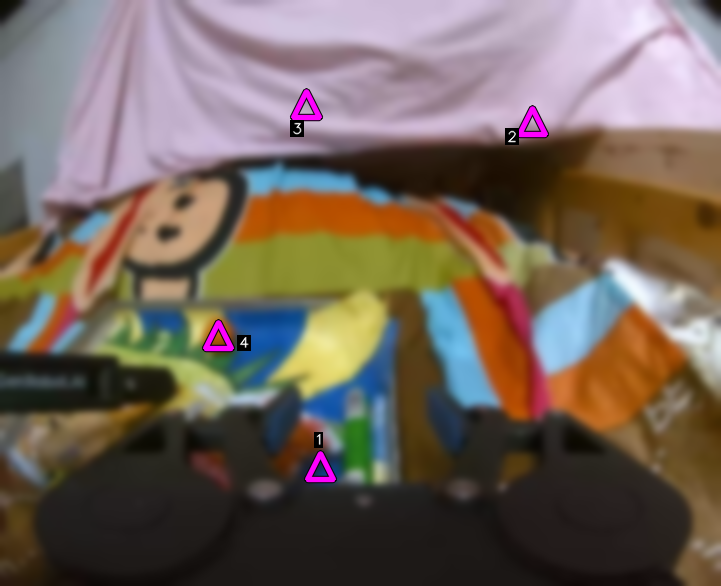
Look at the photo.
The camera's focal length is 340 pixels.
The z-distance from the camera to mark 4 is 0.309 m.
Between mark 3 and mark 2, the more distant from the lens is mark 3.
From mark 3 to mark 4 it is 0.386 m.
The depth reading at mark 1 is 0.199 m.
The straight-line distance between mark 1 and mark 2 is 0.472 m.
